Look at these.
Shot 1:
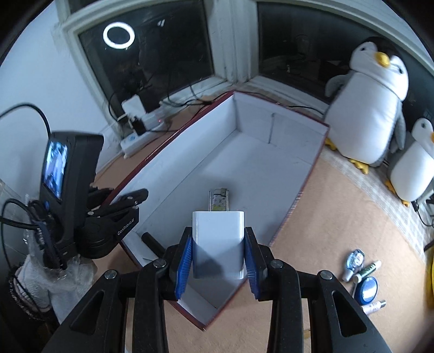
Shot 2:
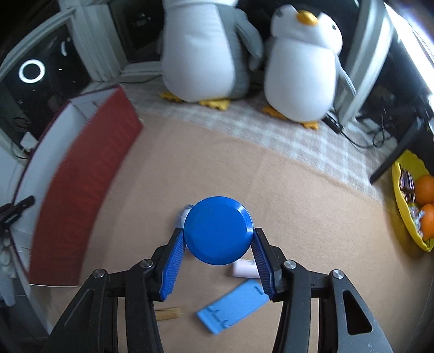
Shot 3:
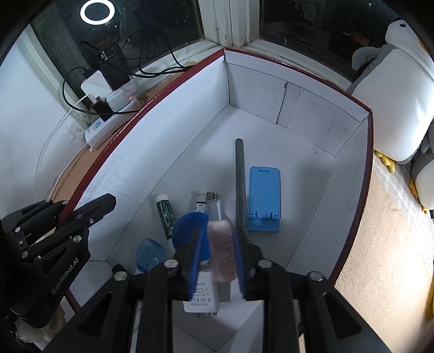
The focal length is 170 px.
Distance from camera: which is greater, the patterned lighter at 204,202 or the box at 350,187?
The patterned lighter.

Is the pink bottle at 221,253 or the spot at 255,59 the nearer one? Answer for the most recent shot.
The pink bottle at 221,253.

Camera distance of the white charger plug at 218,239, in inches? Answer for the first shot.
Approx. 3.9 in.

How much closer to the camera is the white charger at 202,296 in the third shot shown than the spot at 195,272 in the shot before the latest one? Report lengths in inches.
1.7 in.

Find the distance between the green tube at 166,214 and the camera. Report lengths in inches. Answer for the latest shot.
Approx. 6.9 in.

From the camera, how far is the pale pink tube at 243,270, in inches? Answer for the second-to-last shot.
Approx. 6.2 in.

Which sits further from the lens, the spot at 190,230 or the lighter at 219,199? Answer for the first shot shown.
The lighter at 219,199.

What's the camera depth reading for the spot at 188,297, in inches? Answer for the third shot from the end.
Approx. 6.2 in.

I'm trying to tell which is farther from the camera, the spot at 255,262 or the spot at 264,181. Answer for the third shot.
The spot at 264,181.

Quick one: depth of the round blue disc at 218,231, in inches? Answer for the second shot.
Approx. 4.3 in.

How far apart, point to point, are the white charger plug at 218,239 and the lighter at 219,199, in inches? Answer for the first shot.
Approx. 6.5 in.

